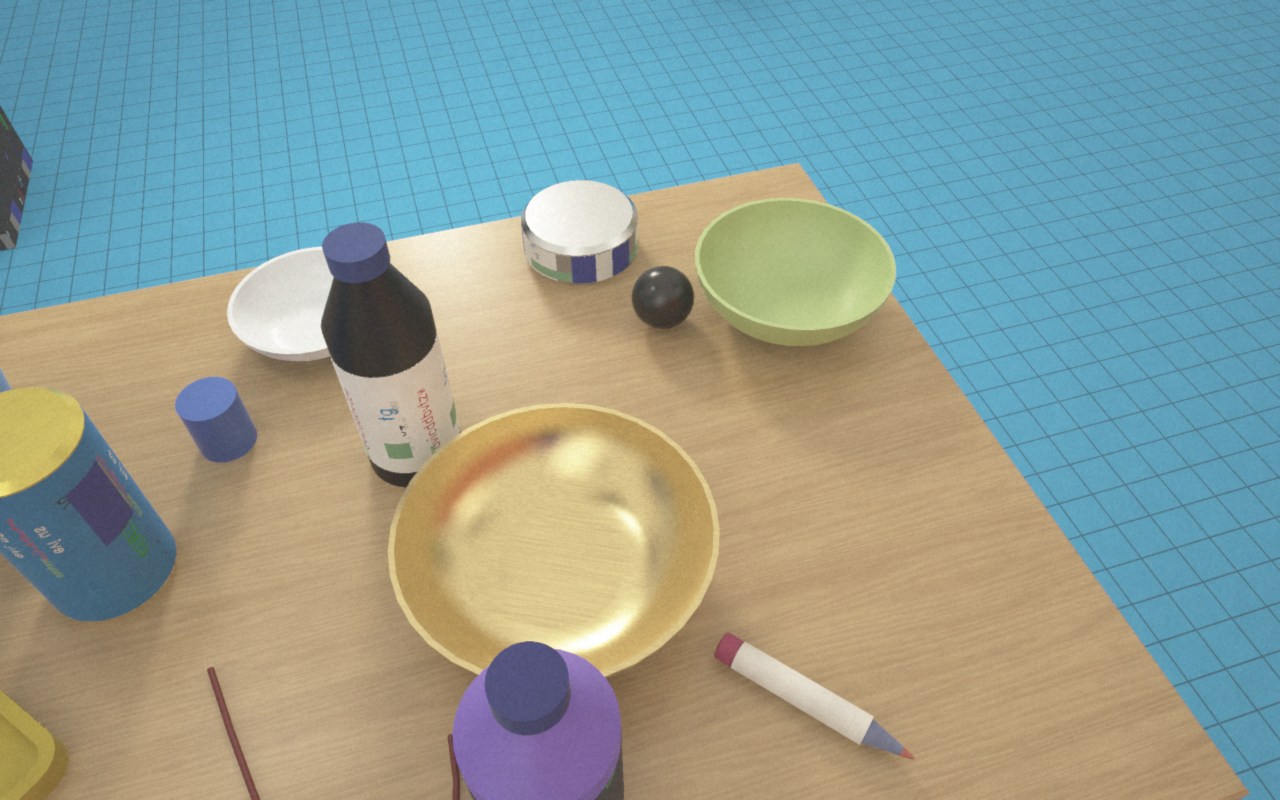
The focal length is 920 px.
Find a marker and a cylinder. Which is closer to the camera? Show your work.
Marker: pixel (806, 695), depth ≈ 45.3 cm
Cylinder: pixel (216, 419), depth ≈ 53.8 cm
Depths: 45.3 < 53.8
Answer: marker
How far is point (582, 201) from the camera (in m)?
0.68
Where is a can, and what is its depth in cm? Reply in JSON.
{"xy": [75, 511], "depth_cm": 43.4}
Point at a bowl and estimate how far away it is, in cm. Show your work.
Pixel: (554, 538)
Endpoints: (390, 535), (718, 543)
Apparent size = √((718 − 390)² + (543 − 535)²) = 328 px
True size ≈ 17.0 cm
Depth = focal length × true size ÷ apparent size = 920 × 17.0 ÷ 328 = 47.7 cm
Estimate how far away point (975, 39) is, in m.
2.10
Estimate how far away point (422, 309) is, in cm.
47.8
